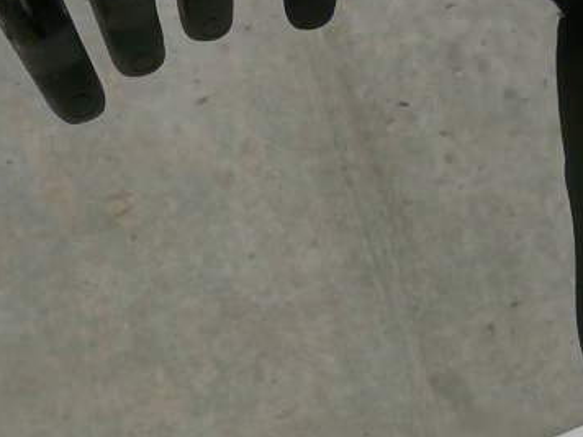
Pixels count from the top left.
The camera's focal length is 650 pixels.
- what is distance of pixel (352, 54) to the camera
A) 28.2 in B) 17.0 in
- A
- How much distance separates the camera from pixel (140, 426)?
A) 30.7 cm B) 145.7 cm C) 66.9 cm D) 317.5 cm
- C
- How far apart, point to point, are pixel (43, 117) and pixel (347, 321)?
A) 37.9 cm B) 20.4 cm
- A
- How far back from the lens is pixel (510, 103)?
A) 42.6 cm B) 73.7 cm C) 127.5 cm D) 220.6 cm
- B
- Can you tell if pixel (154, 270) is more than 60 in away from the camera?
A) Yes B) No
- B
